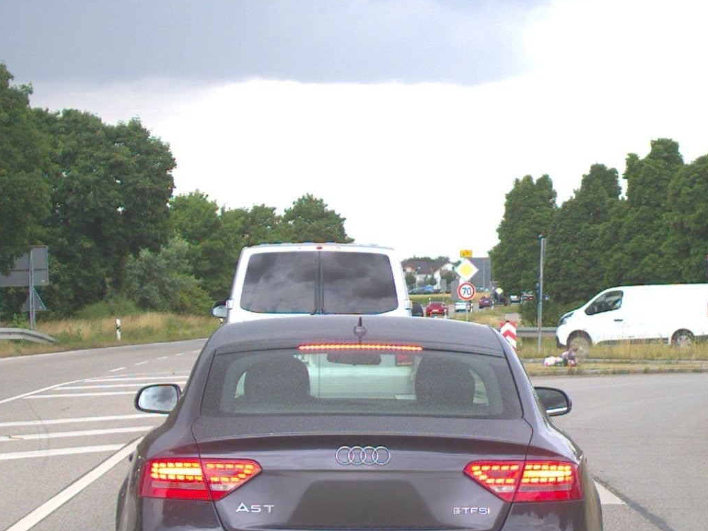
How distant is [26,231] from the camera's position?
74.0 meters

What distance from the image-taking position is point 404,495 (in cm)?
810

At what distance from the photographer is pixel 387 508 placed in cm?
818

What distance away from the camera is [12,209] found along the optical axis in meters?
71.9

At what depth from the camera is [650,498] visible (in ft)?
56.9

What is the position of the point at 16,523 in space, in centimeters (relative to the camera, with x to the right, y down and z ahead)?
(-220, 166, 1542)

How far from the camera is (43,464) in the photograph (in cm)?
2050

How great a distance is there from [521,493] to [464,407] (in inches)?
31.1

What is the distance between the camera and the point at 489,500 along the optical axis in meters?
8.08

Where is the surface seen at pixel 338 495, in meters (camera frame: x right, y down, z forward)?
(-0.05, 0.78, 8.11)

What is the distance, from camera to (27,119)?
71.4 meters

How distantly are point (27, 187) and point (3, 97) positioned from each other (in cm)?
291

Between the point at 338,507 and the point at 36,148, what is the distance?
6485 centimetres

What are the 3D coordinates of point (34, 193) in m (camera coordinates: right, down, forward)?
(-9.63, -2.15, 71.82)

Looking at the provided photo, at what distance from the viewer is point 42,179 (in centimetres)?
7204
